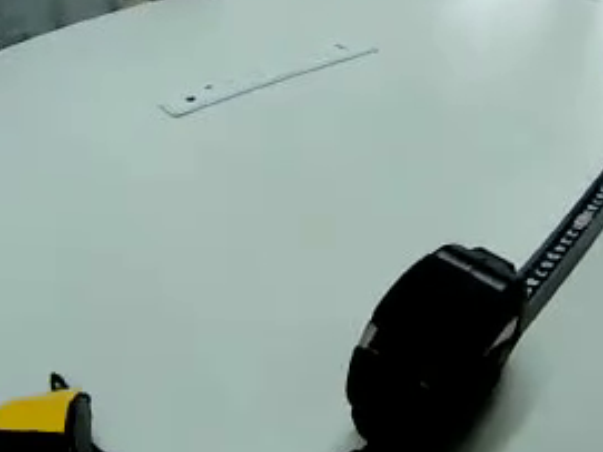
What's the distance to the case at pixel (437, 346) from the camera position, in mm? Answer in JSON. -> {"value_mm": 152}
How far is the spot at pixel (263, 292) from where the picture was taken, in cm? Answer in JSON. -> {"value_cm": 27.4}
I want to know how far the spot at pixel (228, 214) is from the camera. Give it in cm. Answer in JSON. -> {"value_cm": 33.4}
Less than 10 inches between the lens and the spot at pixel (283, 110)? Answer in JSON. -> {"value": false}
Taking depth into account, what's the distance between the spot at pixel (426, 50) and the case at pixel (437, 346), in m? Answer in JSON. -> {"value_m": 0.552}
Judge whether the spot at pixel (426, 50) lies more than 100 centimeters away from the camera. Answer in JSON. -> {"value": false}
